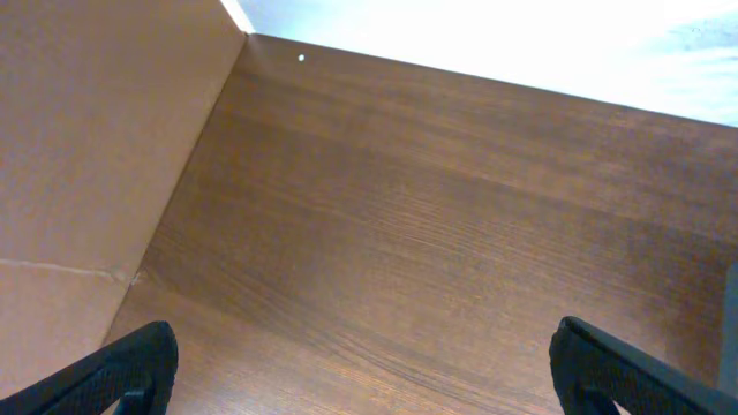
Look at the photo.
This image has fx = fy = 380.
Checking: how far is the spot at pixel <135, 145> from my camera right now?
Answer:
48.4 cm
From this vantage point, how far off is the spot at pixel <78, 131>?
Answer:
41.3 cm
I'd like the distance from the camera to the spot at pixel <679, 106>.
Answer:
45.6 cm
Is the spot at pixel <51, 29> further back in the scene than the spot at pixel <213, 312>?
Answer:
Nope
The spot at pixel <29, 175> is how far from the camera?
Answer:
38.0 cm
From the camera, how far is the spot at pixel <698, 77>?
Answer:
40.4 cm
Distance, the spot at pixel <679, 106> to the spot at pixel <135, 145>?
Answer:
68.9 cm
